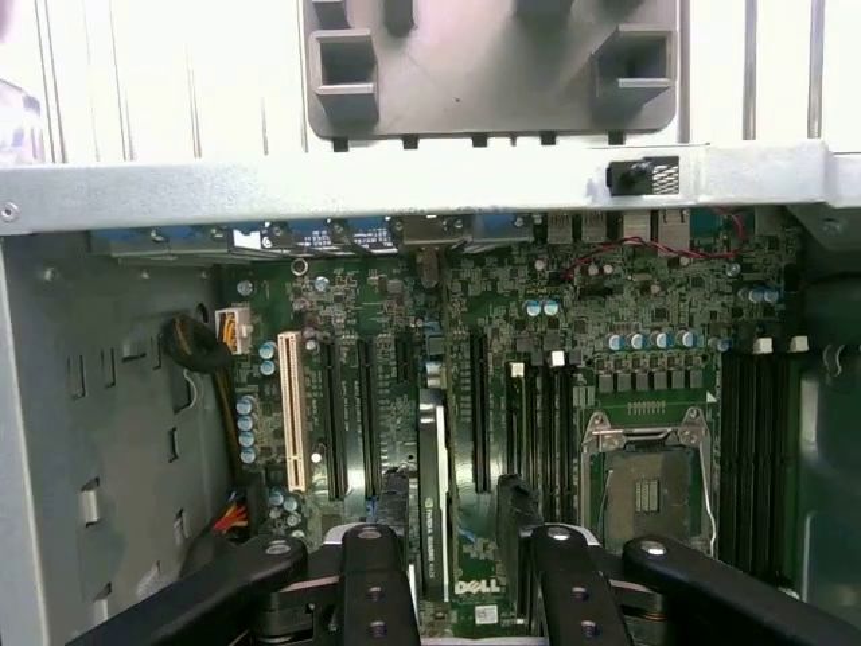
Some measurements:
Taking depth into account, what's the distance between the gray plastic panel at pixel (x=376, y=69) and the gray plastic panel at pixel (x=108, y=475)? about 22.7 cm
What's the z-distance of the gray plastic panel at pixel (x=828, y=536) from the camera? about 29.1 cm
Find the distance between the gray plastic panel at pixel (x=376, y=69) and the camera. about 27.8 cm
